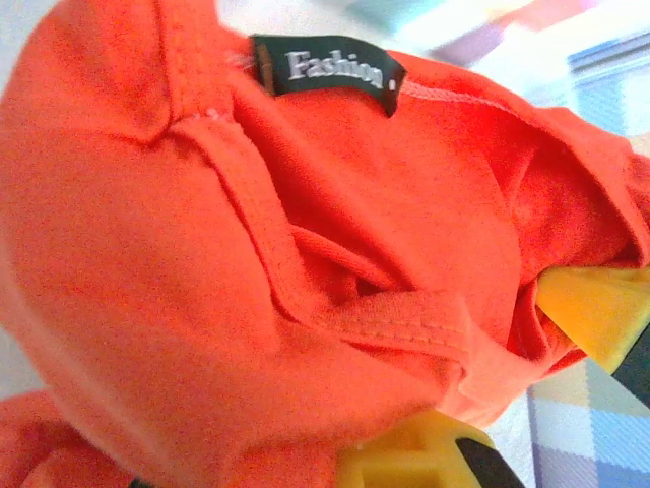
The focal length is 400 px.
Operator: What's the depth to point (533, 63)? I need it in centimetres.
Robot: 55.4
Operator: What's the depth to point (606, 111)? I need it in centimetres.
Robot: 62.4
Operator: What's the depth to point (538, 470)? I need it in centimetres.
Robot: 73.2
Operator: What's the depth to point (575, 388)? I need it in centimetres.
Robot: 68.2
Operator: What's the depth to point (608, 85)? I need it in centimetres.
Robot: 61.9
